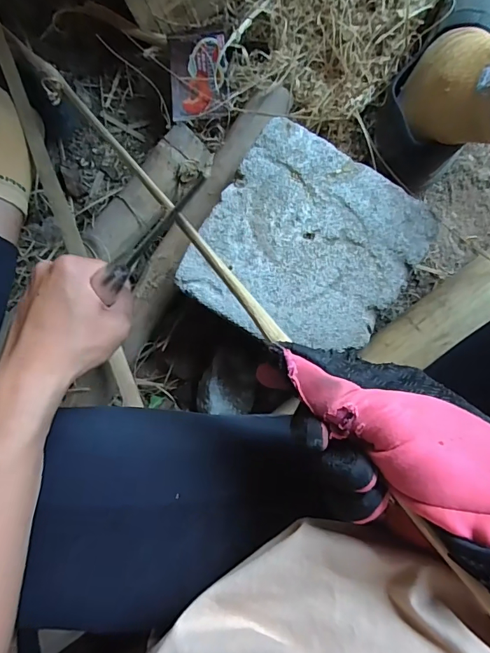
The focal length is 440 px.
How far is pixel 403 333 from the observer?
44.0 cm

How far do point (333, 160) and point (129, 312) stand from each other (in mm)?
235

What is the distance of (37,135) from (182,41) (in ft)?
0.61

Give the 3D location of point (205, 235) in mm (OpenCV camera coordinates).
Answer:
(-37, -86, 411)

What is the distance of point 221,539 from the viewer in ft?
0.98

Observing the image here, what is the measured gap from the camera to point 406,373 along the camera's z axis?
0.24 m

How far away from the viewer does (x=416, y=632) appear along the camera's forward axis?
21.5 cm

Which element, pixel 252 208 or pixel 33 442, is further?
pixel 252 208

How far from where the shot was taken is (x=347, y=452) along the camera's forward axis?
0.22 metres

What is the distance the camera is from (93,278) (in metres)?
0.33

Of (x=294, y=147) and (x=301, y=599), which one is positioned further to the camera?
(x=294, y=147)

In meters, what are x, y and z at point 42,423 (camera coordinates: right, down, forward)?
(-0.138, 0.066, 0.297)

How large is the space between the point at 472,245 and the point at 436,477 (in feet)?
1.25

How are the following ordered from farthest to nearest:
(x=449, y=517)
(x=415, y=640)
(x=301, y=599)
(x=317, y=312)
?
(x=317, y=312) > (x=301, y=599) > (x=415, y=640) > (x=449, y=517)

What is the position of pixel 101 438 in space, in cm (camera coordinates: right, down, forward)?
(-10.9, 8.4, 33.0)

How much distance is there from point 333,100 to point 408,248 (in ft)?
0.60

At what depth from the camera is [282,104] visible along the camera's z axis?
0.47m

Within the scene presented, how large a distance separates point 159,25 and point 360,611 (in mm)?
561

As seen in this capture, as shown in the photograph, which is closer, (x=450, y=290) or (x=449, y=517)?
(x=449, y=517)

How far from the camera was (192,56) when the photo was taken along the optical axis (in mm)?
475

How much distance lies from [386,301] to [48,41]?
0.50m

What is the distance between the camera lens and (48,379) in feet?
0.98

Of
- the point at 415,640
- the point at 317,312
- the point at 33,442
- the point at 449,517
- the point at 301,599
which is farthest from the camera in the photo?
the point at 317,312
